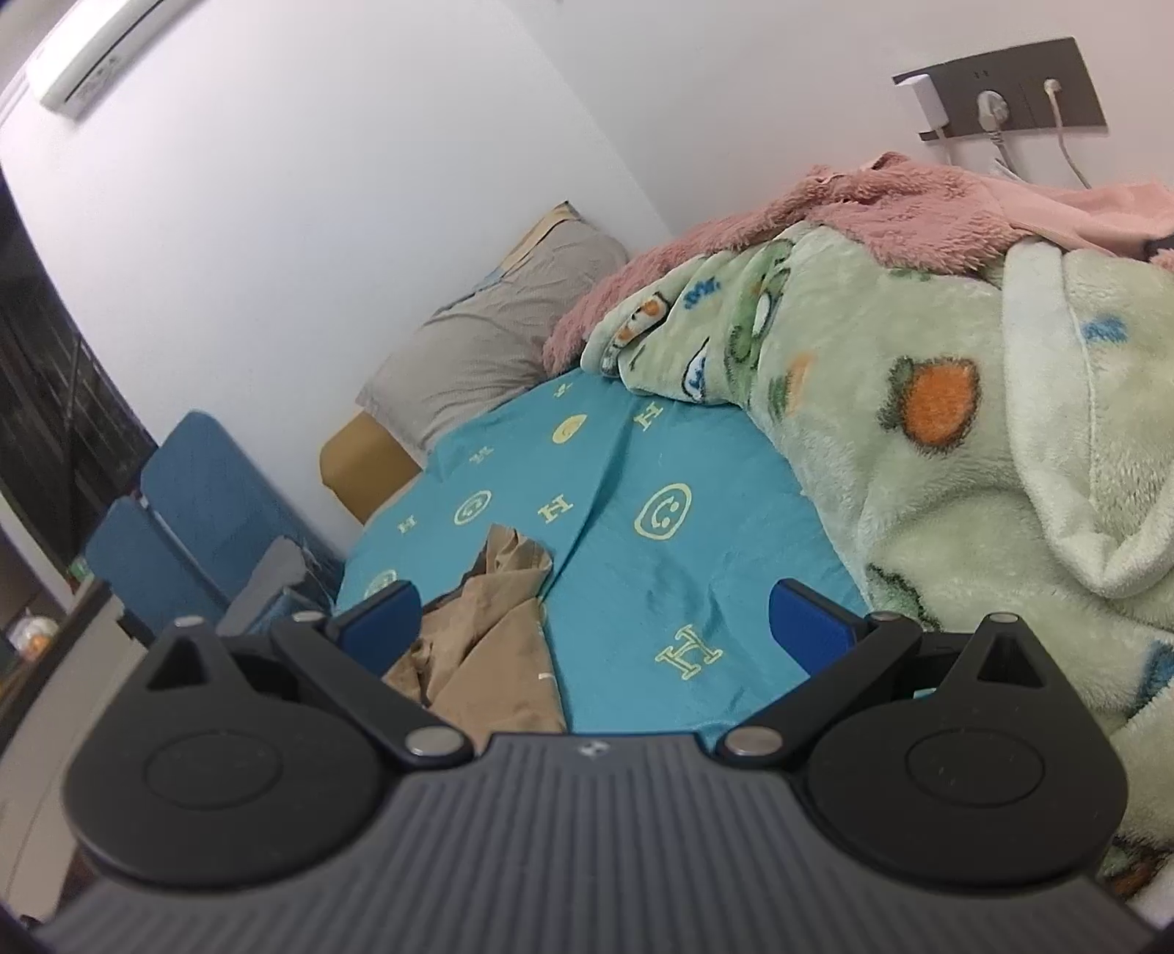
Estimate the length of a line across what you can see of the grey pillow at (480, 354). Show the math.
Physical size ≈ 68.2 cm
Opposite edges: (391, 433), (613, 237)
Apparent size = sqrt((613 - 391)^2 + (433 - 237)^2) = 296 px
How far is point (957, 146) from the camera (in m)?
0.426
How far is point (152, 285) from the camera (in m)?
1.080
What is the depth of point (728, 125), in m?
0.802
